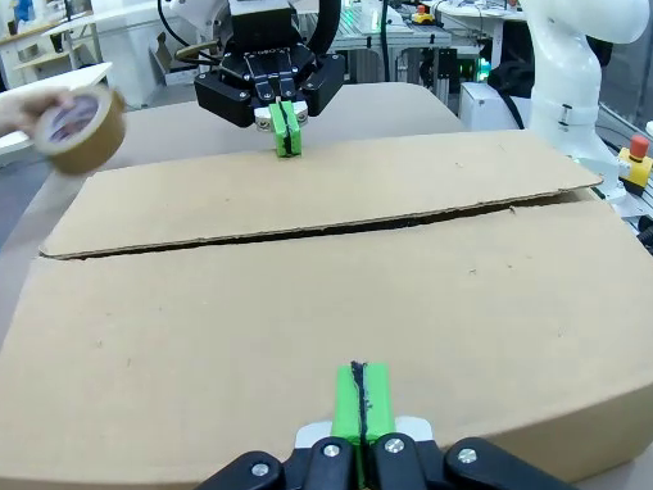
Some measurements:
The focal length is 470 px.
Let me know the depth of point (323, 482). Answer in a sentence. -> I'd say 9.0 cm.
How far from the camera would you say point (522, 268) is? Answer in a sentence. -> Its depth is about 21.5 cm.
Determine the distance from point (264, 335) to point (323, 482). Answer in a sentence. -> My estimate is 10.2 cm.
If you measured from the camera, would point (511, 411) or point (264, 335) be closer? Tell me briefly. -> Point (511, 411), I think.
Let me know the depth of point (481, 327). Answer in a sentence. -> It's 18.5 cm away.
Is the distance from the camera to point (341, 391) smaller than the distance from the camera to point (439, 68)? Reply YES or NO. -> YES
Give the 3D distance separating point (481, 327) and point (439, 68). Tell me briefly. -> Looks like 219.4 cm.
